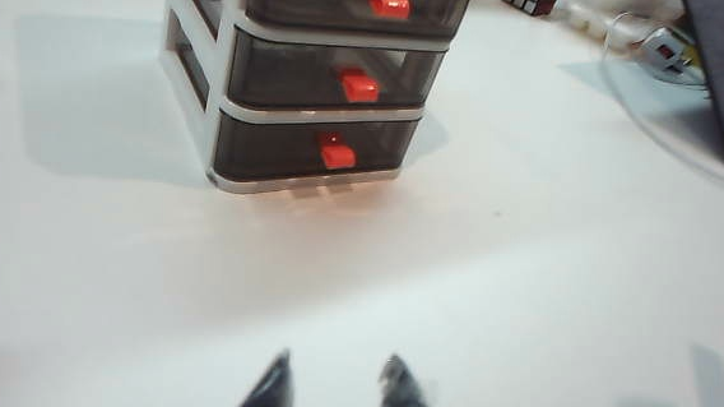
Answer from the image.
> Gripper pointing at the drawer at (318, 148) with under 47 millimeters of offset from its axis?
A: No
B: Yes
A: No
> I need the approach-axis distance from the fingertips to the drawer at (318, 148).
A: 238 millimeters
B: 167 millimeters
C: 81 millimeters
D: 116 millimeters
A: 238 millimeters
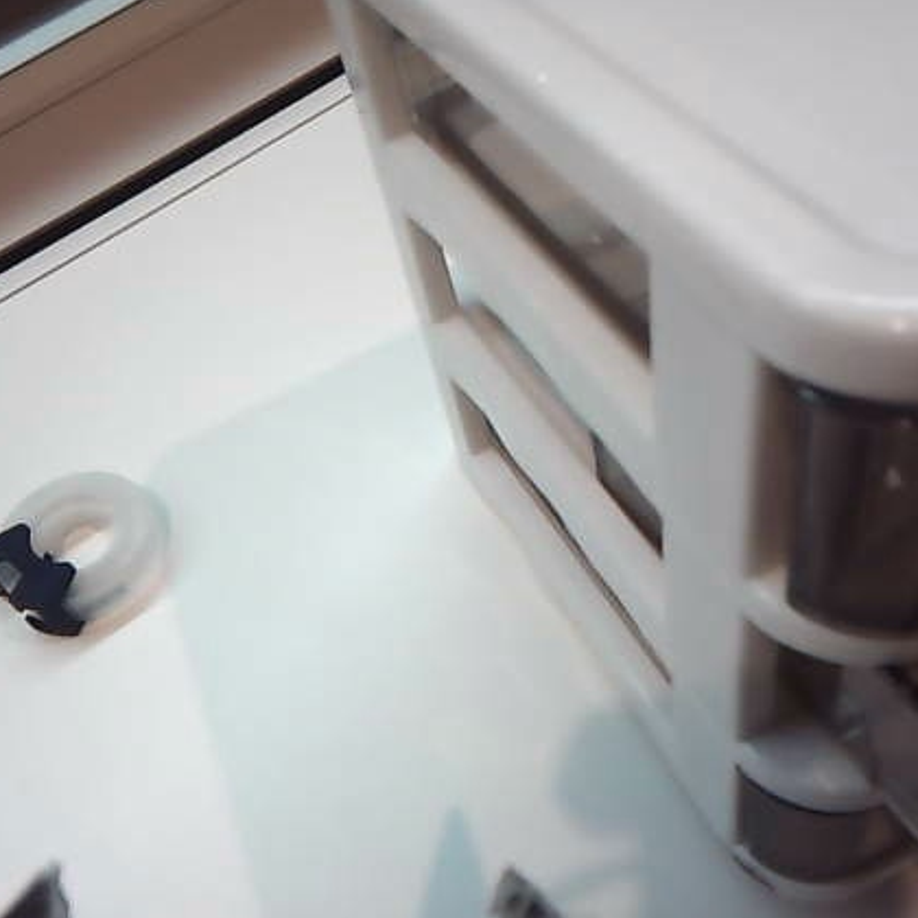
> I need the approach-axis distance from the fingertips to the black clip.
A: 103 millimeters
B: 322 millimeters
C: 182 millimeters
C: 182 millimeters
